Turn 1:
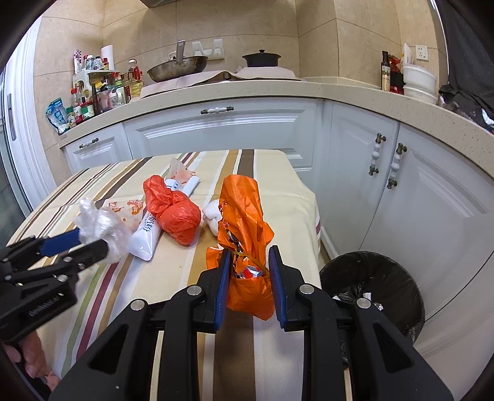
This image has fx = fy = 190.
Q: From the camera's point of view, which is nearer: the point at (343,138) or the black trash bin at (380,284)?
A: the black trash bin at (380,284)
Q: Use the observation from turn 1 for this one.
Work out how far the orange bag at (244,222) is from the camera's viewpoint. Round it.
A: approximately 11 centimetres
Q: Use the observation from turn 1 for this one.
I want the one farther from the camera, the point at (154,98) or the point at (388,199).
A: the point at (154,98)
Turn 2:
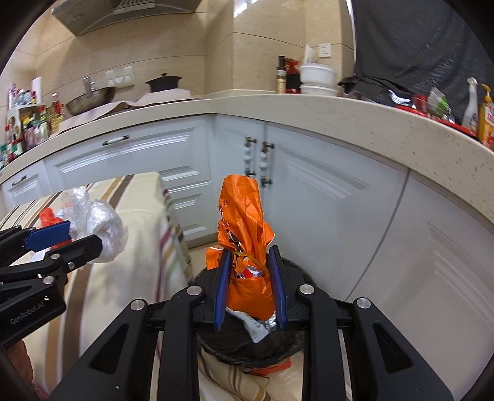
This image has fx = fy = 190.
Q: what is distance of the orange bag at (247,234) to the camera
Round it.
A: approximately 11 centimetres
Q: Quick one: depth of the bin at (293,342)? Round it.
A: approximately 26 centimetres
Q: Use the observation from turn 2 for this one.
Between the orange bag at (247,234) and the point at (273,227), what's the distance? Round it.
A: approximately 42 centimetres
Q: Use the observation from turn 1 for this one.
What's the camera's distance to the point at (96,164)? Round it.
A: approximately 62 centimetres
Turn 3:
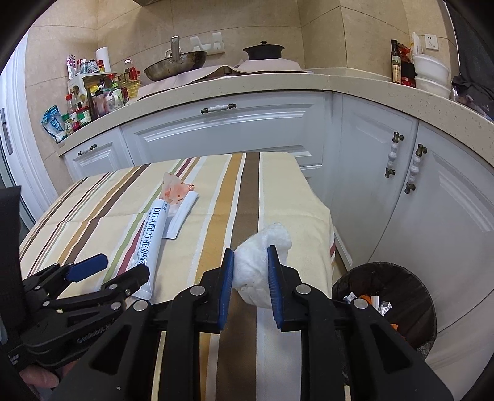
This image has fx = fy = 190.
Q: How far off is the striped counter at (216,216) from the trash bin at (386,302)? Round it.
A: approximately 43 centimetres
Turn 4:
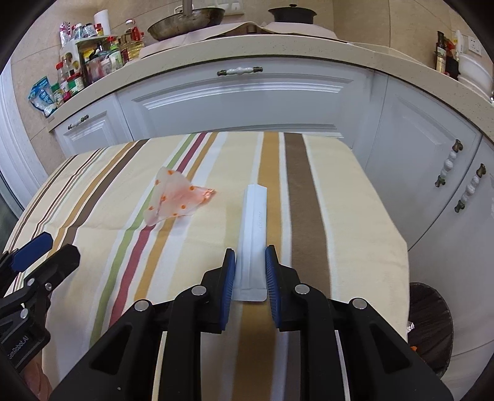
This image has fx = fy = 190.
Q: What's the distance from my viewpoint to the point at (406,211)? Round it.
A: approximately 38 centimetres
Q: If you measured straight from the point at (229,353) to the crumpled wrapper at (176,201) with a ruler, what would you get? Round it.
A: approximately 13 centimetres
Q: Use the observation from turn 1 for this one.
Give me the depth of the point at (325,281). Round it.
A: approximately 37 centimetres
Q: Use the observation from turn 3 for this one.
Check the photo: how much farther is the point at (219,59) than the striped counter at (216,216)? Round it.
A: approximately 61 centimetres
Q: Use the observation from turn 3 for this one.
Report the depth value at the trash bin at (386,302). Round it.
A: approximately 32 centimetres
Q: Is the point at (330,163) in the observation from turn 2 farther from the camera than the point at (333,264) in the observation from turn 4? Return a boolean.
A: true
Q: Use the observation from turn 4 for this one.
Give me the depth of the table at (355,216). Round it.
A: approximately 16 centimetres
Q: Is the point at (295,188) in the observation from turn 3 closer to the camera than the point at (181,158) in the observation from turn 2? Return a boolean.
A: true
